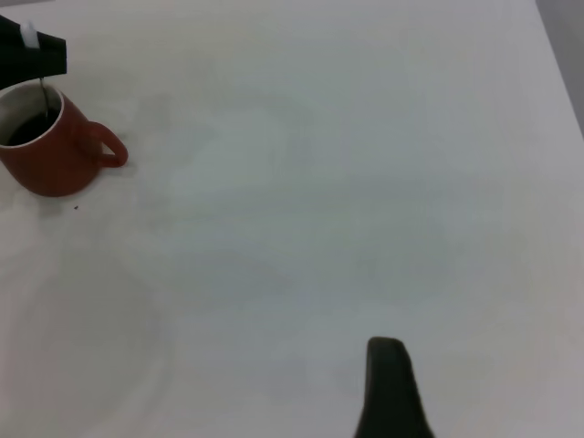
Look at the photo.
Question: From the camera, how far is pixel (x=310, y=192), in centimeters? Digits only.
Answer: 56.9

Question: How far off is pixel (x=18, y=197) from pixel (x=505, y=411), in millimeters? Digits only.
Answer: 521

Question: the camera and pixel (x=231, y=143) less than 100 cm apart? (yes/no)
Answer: Yes

